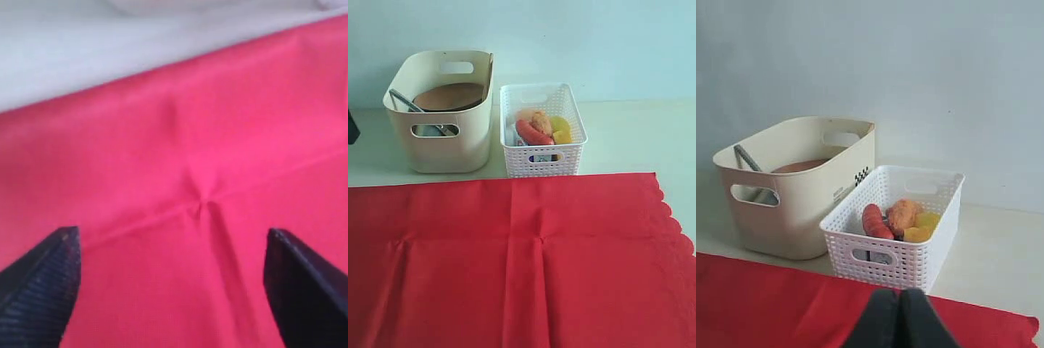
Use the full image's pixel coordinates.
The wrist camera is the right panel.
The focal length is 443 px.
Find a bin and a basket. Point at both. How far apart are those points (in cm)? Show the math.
Bin: at (799, 216), depth ≈ 60.3 cm
Basket: at (897, 256), depth ≈ 52.6 cm
Offset across the image ≈ 14.0 cm
Depth offset = 60.3 - 52.6 = 7.7 cm
Total distance = √(offset across the image² + depth offset²) = √(14.0² + 7.7²) = 16.0 cm
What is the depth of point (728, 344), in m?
0.50
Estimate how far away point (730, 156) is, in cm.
67.1
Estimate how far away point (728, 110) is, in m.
0.90
